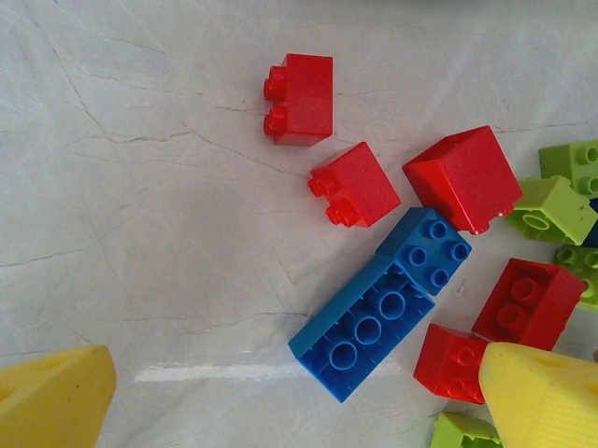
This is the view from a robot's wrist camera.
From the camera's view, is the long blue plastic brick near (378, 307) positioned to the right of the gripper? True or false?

True

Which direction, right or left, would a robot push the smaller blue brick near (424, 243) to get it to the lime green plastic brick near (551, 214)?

right

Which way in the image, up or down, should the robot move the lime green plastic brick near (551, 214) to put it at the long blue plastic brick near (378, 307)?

down

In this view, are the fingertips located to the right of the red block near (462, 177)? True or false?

False

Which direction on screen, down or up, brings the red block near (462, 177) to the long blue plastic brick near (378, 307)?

down

